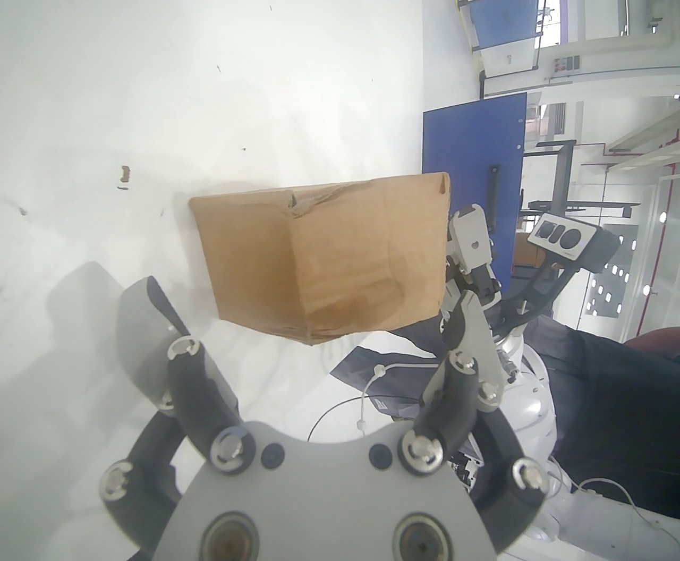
Roughly how far is the brown carton @ (319, 264) from the spot at pixel (122, 464) in the actual scene? (in centimetres)
Answer: 9.2 cm
From the camera, how far is the spot at pixel (414, 86)? (in centimetres)
Answer: 43.7 cm
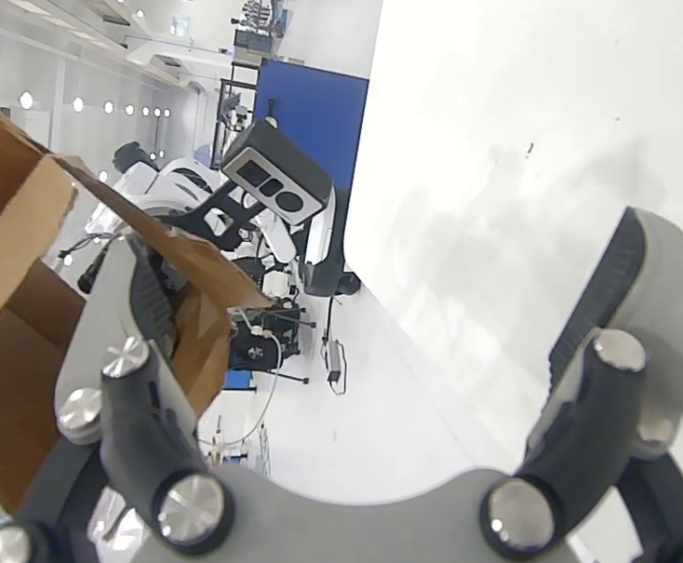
Roughly how far is the spot at pixel (286, 4) from the spot at pixel (671, 155) in the actual scene? (in centimetres)
Answer: 668.6 cm
From the camera, how far is the spot at pixel (557, 167)? (in centimetres)
Answer: 28.6 cm
